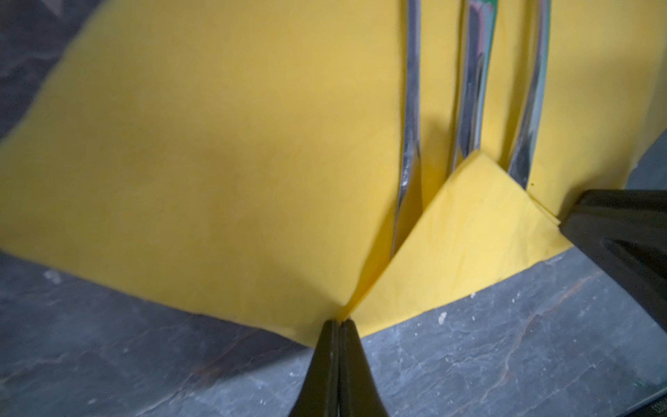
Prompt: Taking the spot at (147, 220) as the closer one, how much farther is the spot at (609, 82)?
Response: 0.036 m.

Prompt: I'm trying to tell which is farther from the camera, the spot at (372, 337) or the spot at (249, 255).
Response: The spot at (372, 337).

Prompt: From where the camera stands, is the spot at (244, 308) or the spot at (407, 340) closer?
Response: The spot at (244, 308).

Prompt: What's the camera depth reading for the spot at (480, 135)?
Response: 0.091 m.

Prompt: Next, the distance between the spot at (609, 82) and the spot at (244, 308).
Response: 0.177 m.

